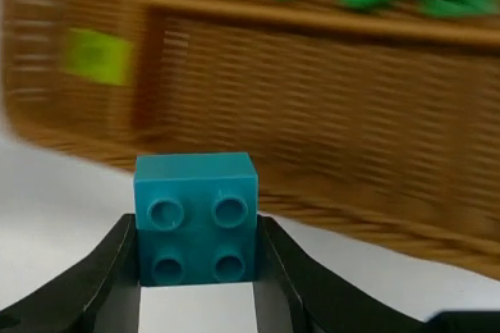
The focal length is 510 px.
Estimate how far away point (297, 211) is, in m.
0.26
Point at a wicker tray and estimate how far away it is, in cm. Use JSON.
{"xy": [432, 140], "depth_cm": 27.8}
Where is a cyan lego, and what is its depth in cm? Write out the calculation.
Pixel: (196, 199)
Edges: (195, 154), (199, 283)
Span in the image = √((199 - 195)² + (283 - 154)²) = 129 px
Actual span ≈ 3.5 cm
Distance from the camera = focal length · actual span / span in the image = 510 · 3.5 / 129 = 13.8 cm
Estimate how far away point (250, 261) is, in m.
0.13
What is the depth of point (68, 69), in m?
0.40
